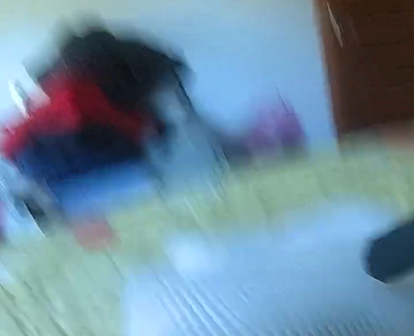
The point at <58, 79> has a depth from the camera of 172 centimeters.
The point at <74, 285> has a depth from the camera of 46 centimeters.
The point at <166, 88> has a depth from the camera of 213 centimeters.
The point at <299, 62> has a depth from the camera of 237 centimeters.
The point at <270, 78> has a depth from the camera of 239 centimeters.
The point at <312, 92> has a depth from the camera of 240 centimeters.
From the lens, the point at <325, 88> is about 239 centimeters away.
